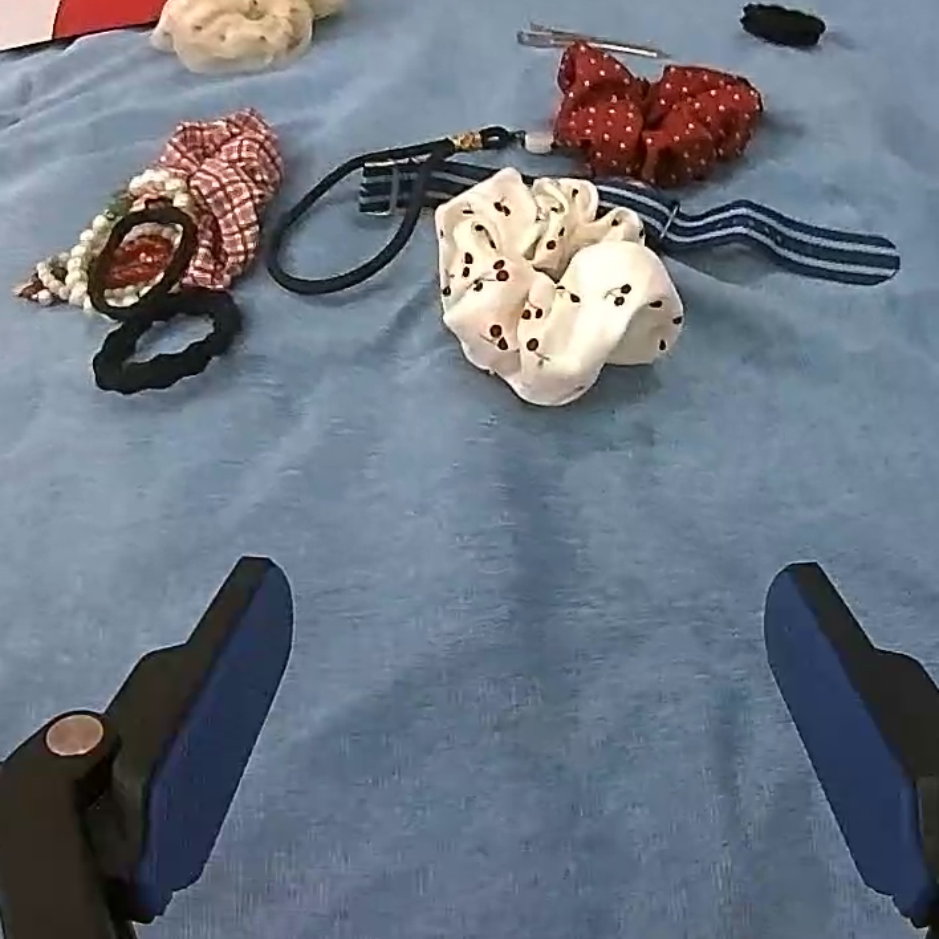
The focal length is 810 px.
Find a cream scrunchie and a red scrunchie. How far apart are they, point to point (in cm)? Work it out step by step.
Cream scrunchie: at (552, 287), depth ≈ 24.2 cm
Red scrunchie: at (662, 131), depth ≈ 32.3 cm
Difference across the image ≈ 8.6 cm
Depth difference = 32.3 - 24.2 = 8.1 cm
Distance = √(difference across the image² + depth difference²) = √(8.6² + 8.1²) = 11.8 cm
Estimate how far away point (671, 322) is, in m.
0.24
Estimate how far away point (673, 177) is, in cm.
32.5
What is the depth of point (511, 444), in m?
0.24
